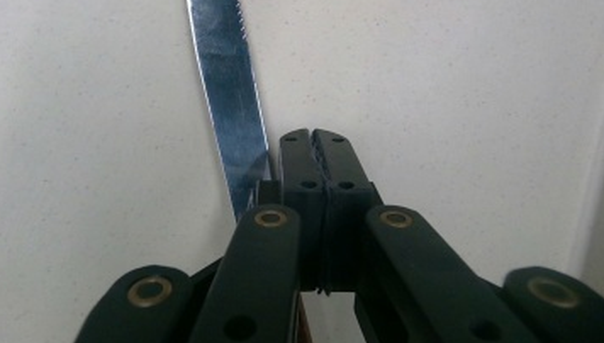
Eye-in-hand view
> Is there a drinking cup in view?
No, there isn't.
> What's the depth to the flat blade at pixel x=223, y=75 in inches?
4.3 inches
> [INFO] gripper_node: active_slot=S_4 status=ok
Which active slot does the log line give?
The log line gives the active slot as S_4.
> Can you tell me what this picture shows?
A dark gripper with brass-coloured pivots reaches over a pale speckled surface, where a shiny blade with a partly toothed edge lies beside its closed fingers.
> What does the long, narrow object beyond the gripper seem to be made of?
Shiny metal
